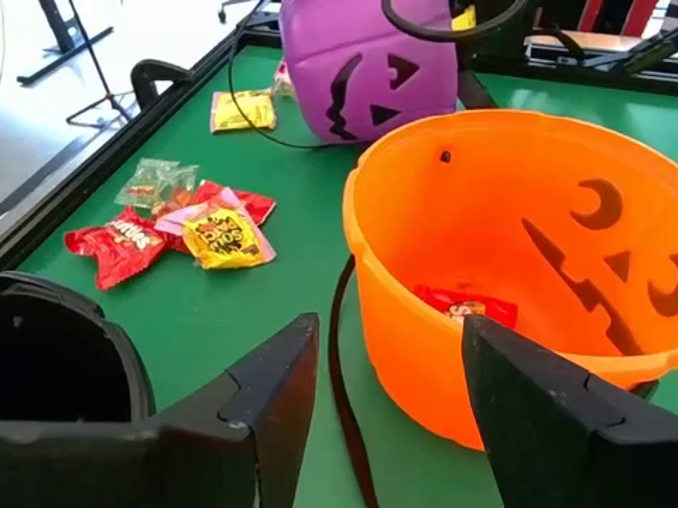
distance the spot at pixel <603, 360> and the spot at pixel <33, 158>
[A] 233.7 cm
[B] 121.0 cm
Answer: A
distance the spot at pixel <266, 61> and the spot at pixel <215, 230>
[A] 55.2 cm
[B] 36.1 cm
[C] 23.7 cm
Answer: B
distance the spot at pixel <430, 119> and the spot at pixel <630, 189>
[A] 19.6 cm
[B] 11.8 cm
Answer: B
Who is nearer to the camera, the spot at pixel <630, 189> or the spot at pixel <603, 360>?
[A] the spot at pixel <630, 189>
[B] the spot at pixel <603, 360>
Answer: B
